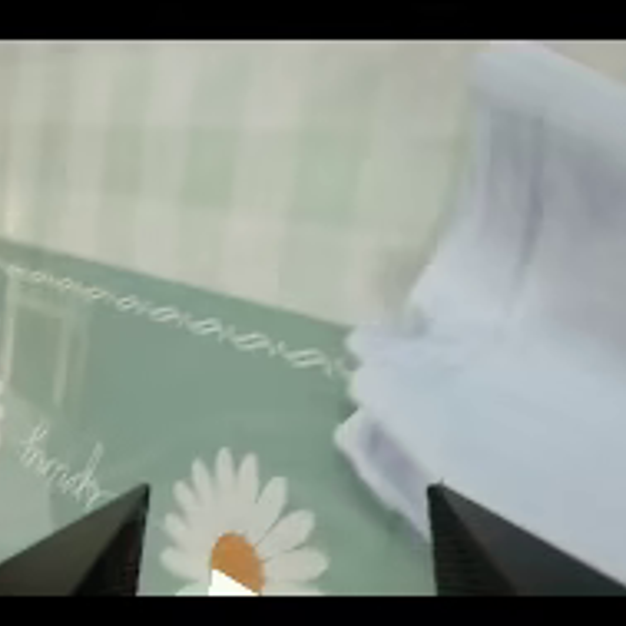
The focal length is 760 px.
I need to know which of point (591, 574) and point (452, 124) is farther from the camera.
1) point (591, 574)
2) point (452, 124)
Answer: 2)
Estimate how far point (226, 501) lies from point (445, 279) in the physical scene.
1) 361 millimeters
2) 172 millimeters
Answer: 2)
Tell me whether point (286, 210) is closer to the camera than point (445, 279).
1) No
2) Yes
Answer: 1)
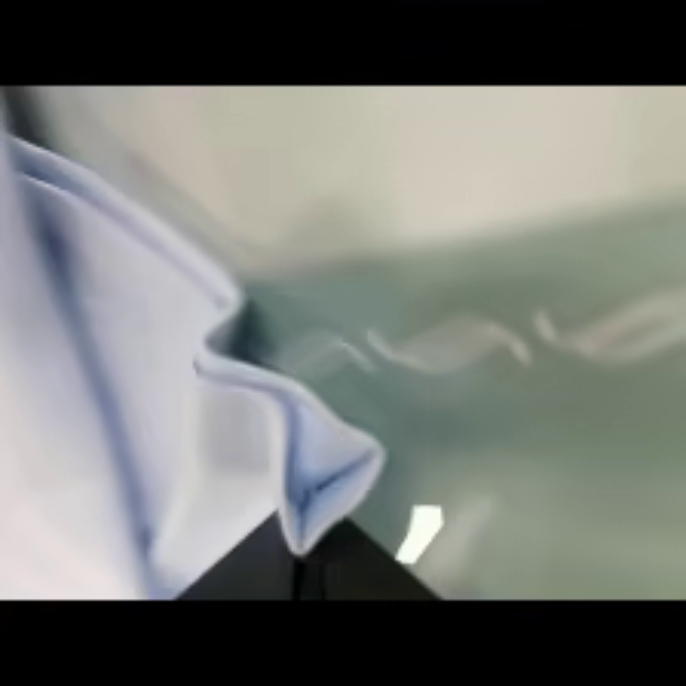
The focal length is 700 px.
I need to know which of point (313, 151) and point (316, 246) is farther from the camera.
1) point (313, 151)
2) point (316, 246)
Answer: 2)
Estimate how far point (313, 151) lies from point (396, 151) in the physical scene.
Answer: 18 millimeters
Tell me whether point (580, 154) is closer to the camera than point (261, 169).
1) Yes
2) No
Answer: 1)
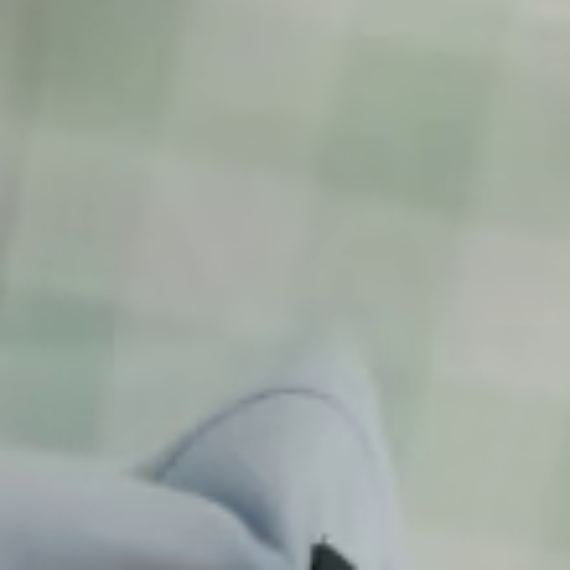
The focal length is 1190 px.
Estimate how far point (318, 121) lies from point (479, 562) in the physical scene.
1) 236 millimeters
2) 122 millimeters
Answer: 2)
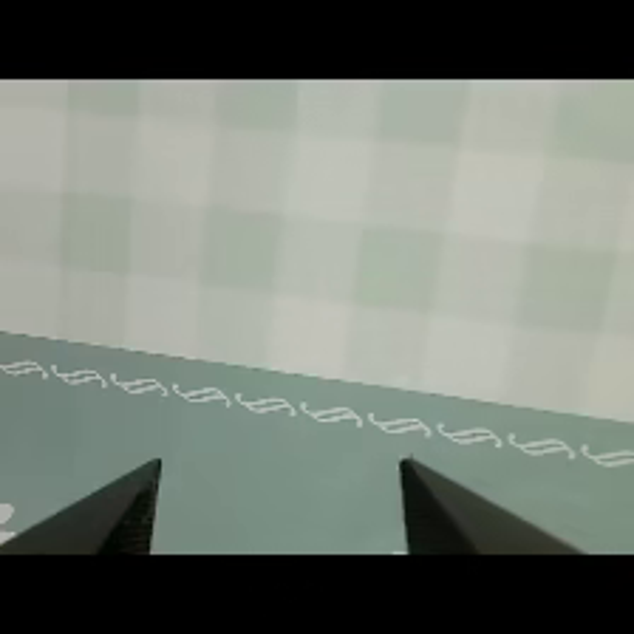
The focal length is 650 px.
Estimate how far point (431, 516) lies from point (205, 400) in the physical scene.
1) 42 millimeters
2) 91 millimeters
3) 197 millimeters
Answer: 3)
